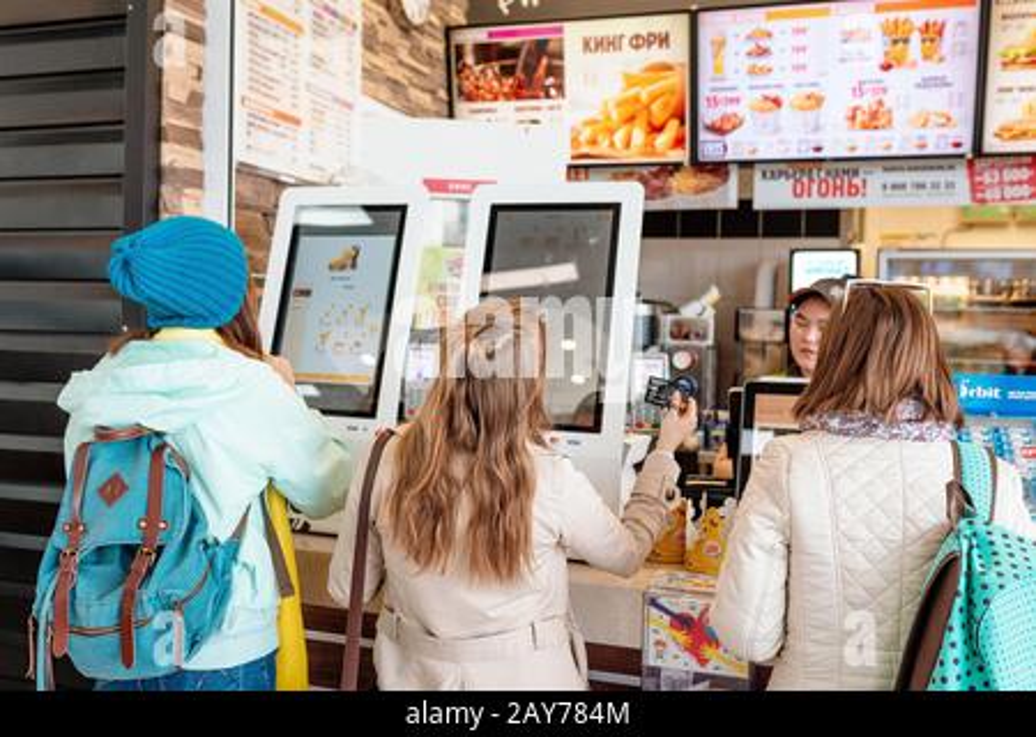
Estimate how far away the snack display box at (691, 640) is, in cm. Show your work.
Opposite edges: (692, 573), (692, 690)
True span ≈ 23.3 cm
Apparent span = 690 - 573 = 117 px
Focal length ≈ 940 px
Depth = focal length · true span / apparent span = 940 · 23.3 / 117 = 187.2 cm
